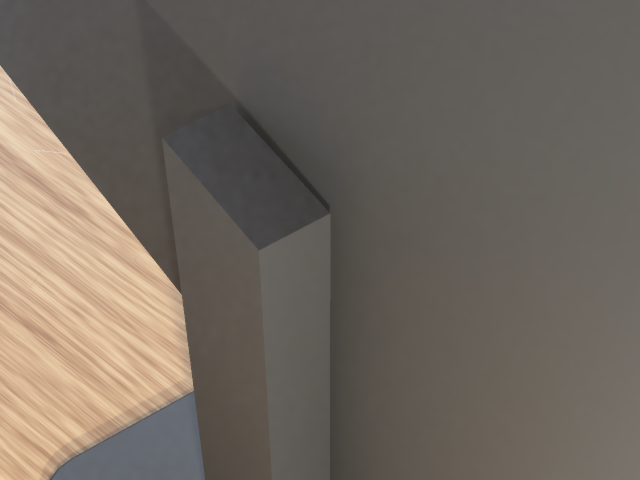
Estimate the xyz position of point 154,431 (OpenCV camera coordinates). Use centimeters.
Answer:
(-7.9, 9.2, 69.4)

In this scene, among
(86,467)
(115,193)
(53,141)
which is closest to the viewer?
(115,193)

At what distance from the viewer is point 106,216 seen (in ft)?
2.607

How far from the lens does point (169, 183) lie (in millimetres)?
459

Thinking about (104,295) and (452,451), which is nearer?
(452,451)

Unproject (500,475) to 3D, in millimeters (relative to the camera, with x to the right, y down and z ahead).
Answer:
(51, 67, 409)

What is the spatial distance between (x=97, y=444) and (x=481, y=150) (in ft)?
1.318

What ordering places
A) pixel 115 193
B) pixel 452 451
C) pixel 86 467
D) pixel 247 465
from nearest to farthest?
pixel 452 451 → pixel 247 465 → pixel 115 193 → pixel 86 467

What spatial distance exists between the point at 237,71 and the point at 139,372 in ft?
1.042

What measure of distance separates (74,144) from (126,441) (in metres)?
0.147

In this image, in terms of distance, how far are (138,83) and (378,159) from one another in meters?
0.169

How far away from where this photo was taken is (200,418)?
0.562m

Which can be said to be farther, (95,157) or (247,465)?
(95,157)

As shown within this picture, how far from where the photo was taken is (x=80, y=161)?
25.52 inches

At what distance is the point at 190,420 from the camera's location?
27.46 inches

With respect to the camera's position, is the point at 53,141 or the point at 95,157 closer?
the point at 95,157

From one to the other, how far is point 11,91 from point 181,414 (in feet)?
0.858

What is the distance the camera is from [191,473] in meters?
0.679

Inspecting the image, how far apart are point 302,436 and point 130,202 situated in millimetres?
152

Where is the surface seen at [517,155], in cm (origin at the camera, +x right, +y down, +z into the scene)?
(4.4, -1.9, 32.2)

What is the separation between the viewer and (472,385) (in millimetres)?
398

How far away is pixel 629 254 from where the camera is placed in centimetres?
30.1

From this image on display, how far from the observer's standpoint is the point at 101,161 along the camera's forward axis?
24.34 inches
